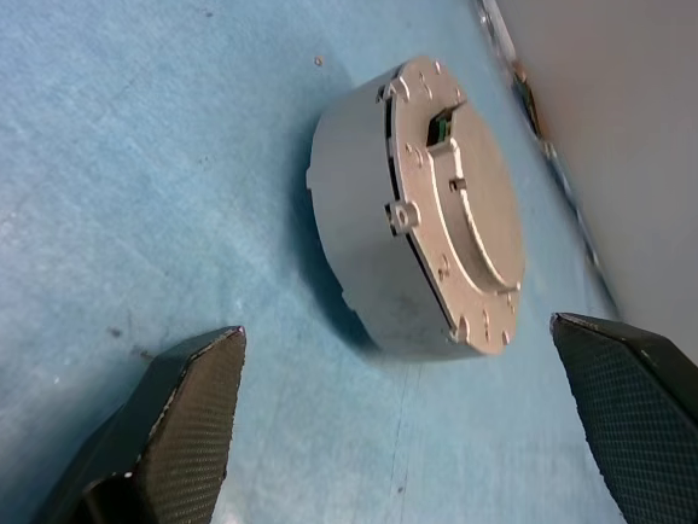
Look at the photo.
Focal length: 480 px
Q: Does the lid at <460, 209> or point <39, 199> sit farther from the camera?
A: the lid at <460, 209>
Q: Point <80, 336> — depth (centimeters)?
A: around 9.2 cm
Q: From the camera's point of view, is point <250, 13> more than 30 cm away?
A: no
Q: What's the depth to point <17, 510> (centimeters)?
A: around 7.6 cm
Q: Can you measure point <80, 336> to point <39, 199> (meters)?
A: around 0.028 m
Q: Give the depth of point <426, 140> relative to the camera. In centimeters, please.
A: around 14.6 cm
